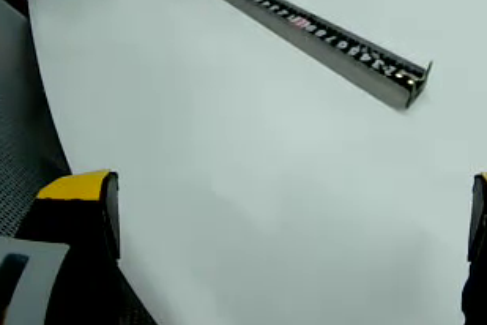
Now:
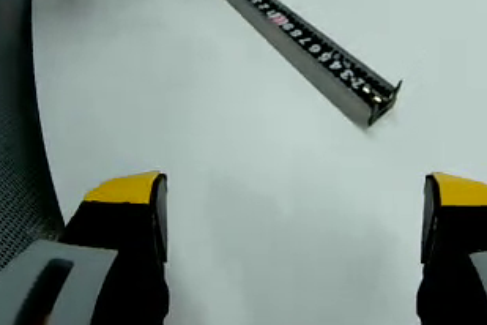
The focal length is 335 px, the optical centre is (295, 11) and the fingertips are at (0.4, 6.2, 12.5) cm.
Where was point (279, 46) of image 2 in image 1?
[304, 47]
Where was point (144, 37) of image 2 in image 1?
[163, 51]
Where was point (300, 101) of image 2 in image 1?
[330, 94]
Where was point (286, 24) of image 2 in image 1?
[308, 26]
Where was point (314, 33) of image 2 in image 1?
[338, 31]
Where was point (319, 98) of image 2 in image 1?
[352, 89]
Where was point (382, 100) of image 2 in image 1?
[415, 82]
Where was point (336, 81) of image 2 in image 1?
[369, 71]
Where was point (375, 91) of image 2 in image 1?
[409, 75]
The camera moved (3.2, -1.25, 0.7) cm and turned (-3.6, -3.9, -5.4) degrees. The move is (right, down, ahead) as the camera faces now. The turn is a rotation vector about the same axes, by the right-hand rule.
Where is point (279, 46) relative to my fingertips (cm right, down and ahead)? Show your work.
In image 1: (304, 47)
Lens distortion: small
With the camera's turn undone = (304, 47) rotated by (3.6, 3.9, 5.4) degrees = (324, 28)
Disparity in x = 324 − 279 = 45 px
Pixels from centre = 324 − 295 = 29 px
Depth = (focal length × move right − pixels from centre × move ahead) ÷ disparity = (335 × 3.2 − 29 × 0.7) ÷ 45 = (1072 − 20.3) ÷ 45 = 1051.7 ÷ 45 = 23.4 cm
Right of the camera = (x − centre x) × depth ÷ focal length = (279 − 295) × 23.4 ÷ 335 = -1.1 cm
Down from the camera = (y − centre y) × depth ÷ focal length = (46 − 11) × 23.4 ÷ 335 = 2.4 cm
Offset = (right, down, depth) − fingertips = (-1.1, 2.4, 23.4) − (0.4, 6.2, 12.5) = (-1.5, -3.8, 10.9) cm
If I closed now, would that point be between the fingertips? no
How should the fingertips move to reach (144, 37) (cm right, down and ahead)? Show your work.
In image 1: (163, 51)
Lens distortion: too large to triangulate
Estimated depth ≈ 24.1 cm
Right of the camera ≈ -11.7 cm
Down from the camera ≈ 2.0 cm
Offset = (right, down, depth) − fingertips = (-11.7, 2.0, 24.1) − (0.4, 6.2, 12.5) = (-12.1, -4.2, 11.6) cm
If I closed now, would that point be between the fingertips? no
